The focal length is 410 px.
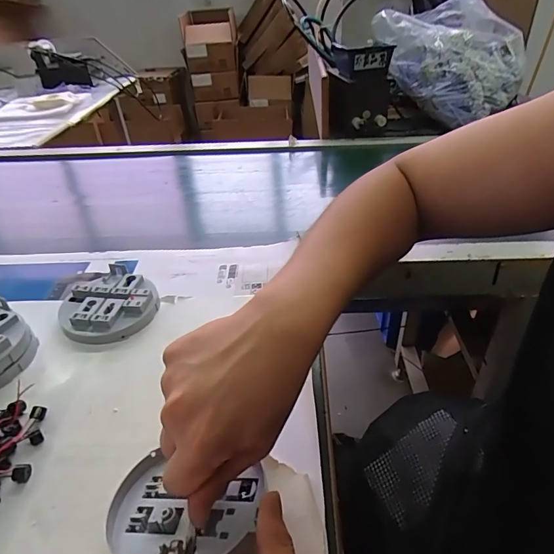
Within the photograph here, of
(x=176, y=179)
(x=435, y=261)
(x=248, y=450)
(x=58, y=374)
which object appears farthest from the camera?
(x=176, y=179)

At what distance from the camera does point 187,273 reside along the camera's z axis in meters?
0.53

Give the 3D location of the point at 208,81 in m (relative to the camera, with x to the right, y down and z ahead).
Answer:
(-0.407, -1.168, 2.487)

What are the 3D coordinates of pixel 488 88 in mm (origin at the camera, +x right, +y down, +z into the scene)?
(449, -401, 874)

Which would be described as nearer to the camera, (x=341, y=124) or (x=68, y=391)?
(x=68, y=391)

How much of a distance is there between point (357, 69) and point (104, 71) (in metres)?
1.02

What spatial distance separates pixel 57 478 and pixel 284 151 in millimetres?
740

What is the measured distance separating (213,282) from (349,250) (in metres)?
0.24

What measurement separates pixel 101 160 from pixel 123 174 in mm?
109

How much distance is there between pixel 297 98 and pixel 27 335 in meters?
2.36

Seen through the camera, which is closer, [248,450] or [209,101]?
[248,450]

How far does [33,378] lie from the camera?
0.40m

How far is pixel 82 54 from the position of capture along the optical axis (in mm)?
1403

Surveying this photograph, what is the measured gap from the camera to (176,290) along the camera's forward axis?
0.50 metres

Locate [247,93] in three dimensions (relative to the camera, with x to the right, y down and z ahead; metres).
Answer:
(-0.179, -1.115, 2.523)

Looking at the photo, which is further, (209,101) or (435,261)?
(209,101)

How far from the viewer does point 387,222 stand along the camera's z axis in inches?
14.02

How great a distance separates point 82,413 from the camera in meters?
0.37

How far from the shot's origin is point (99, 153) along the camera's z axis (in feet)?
3.02

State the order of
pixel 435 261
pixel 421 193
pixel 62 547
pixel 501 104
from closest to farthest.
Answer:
1. pixel 62 547
2. pixel 421 193
3. pixel 435 261
4. pixel 501 104

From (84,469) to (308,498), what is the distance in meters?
0.17

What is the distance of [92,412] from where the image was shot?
37.0 centimetres

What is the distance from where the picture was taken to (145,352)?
427mm
